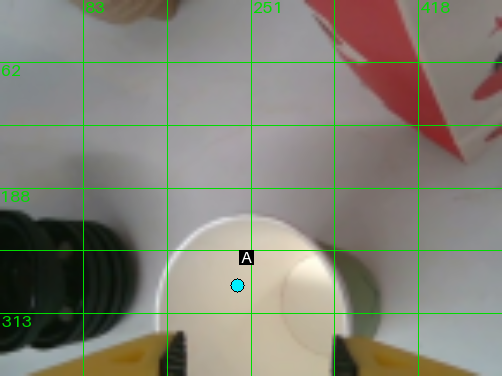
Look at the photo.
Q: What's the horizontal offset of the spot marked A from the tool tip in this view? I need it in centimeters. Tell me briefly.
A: 1.1 centimeters left.
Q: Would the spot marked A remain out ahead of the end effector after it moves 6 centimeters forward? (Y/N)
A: Y
